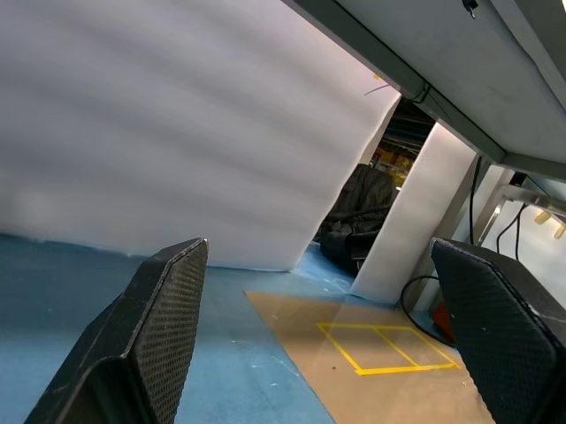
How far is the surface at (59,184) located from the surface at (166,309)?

459 millimetres.

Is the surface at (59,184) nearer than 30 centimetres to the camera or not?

No.

